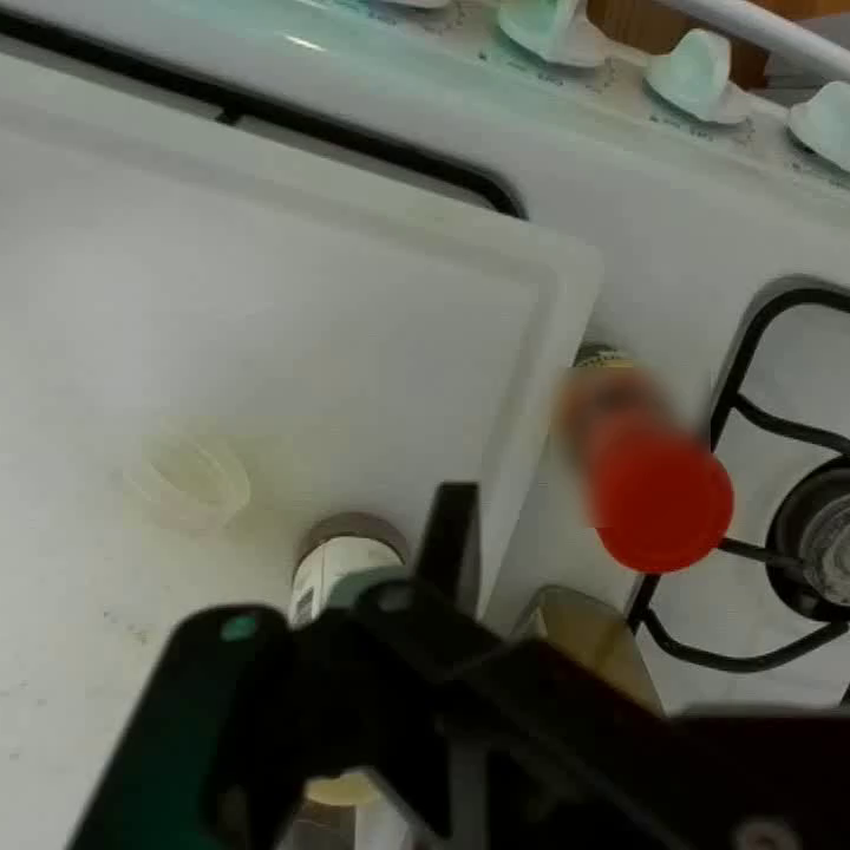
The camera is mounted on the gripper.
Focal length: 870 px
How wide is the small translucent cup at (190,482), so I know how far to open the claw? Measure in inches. About 1.6 in across.
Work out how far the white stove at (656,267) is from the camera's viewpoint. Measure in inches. It's about 13.5 in away.
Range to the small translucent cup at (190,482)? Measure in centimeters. Close to 31.7 cm.
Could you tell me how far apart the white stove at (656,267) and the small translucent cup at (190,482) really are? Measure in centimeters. I'd say 19.5 cm.
